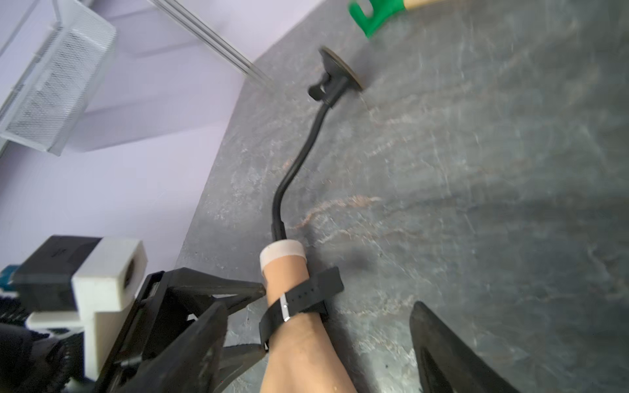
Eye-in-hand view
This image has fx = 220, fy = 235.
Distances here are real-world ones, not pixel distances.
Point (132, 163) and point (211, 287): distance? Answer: 21.6in.
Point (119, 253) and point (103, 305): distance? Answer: 1.0in.
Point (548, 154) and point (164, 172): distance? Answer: 29.0in.
